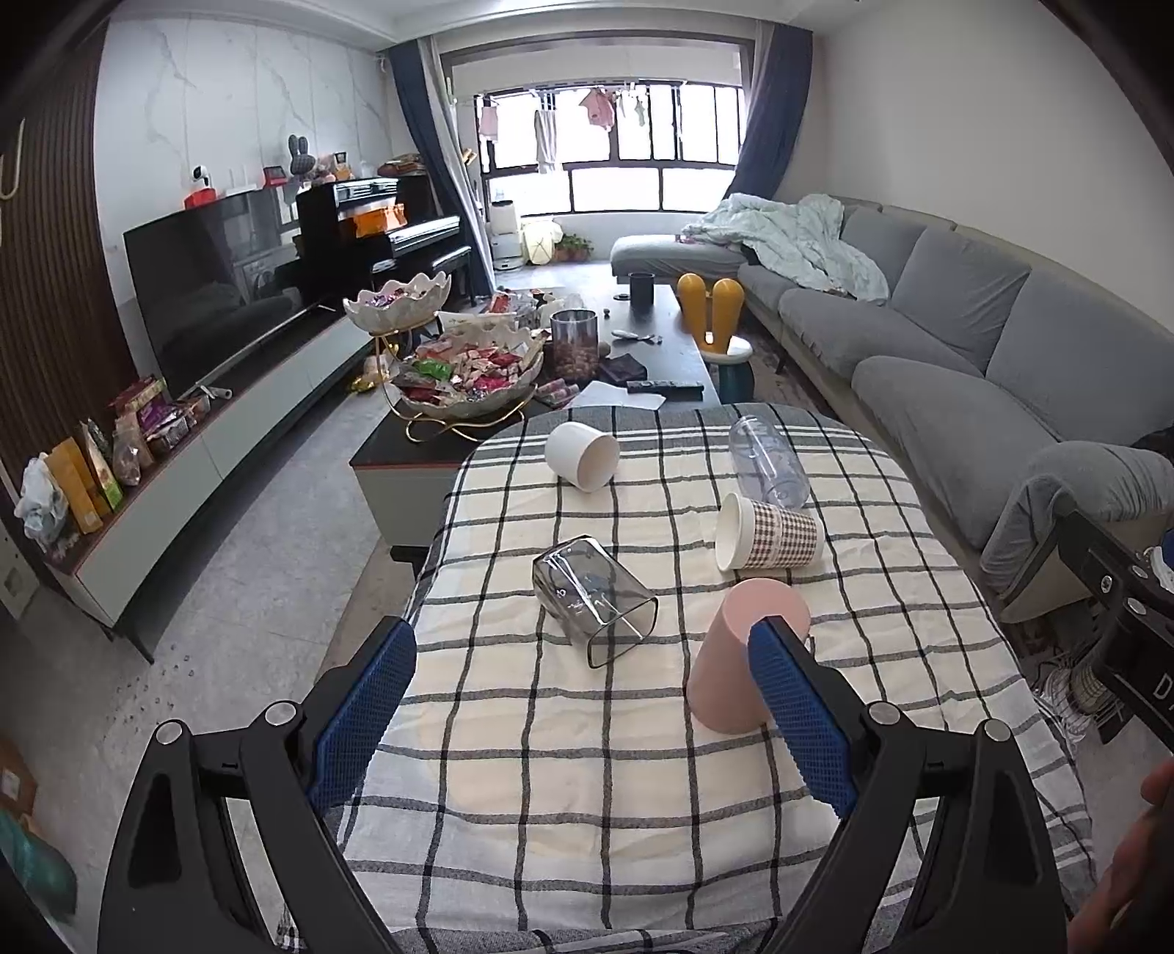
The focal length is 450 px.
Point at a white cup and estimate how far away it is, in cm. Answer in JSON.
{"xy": [584, 456], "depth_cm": 47.4}
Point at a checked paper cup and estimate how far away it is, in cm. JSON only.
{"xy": [767, 533], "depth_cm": 37.1}
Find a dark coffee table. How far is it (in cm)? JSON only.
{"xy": [661, 344], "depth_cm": 111.9}
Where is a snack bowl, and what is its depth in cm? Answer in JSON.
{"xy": [470, 373], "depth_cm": 78.5}
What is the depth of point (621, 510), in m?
0.49
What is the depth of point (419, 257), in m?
2.39
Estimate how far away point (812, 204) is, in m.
2.12
